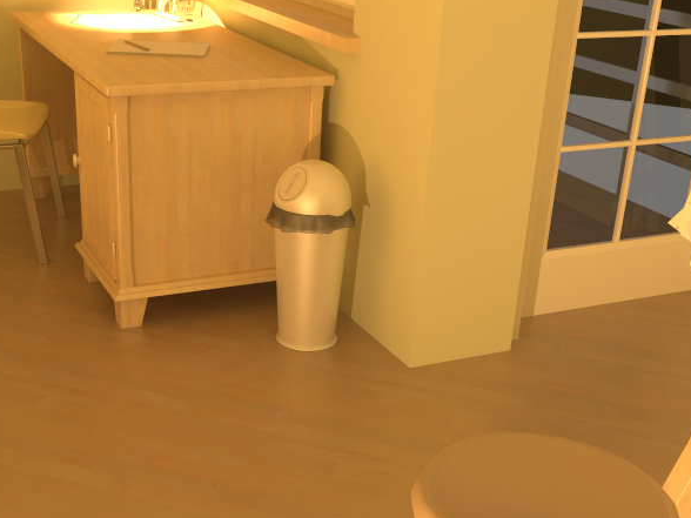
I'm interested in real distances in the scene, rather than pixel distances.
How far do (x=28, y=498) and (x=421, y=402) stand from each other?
1.04 metres

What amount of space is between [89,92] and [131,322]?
2.22 feet

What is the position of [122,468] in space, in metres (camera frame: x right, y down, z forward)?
(-0.51, 0.48, 2.35)

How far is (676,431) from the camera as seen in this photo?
2.67 meters

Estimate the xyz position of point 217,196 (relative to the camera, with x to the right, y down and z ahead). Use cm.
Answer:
(-38, -18, 308)

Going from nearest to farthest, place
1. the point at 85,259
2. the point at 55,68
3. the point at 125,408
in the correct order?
1. the point at 125,408
2. the point at 85,259
3. the point at 55,68

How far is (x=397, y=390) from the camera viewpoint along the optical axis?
2.79 m

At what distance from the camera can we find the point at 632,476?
1419 mm

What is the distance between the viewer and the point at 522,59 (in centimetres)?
274

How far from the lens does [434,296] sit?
288 cm

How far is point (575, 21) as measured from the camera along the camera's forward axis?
301 cm

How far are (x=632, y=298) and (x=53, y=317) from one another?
1876 mm

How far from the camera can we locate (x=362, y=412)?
2663 millimetres

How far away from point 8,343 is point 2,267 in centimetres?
61

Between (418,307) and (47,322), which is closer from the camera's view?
(418,307)

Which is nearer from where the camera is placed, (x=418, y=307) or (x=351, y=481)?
(x=351, y=481)

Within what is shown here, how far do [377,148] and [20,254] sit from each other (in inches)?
55.1

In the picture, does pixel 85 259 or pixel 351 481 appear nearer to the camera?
pixel 351 481

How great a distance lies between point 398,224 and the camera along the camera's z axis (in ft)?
9.49

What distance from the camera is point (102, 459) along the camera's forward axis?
7.80 feet

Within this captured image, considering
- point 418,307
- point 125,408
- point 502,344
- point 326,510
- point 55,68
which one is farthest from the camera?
point 55,68

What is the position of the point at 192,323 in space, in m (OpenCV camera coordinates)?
(-0.46, 0.19, 3.12)

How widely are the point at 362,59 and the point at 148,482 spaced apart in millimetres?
1348
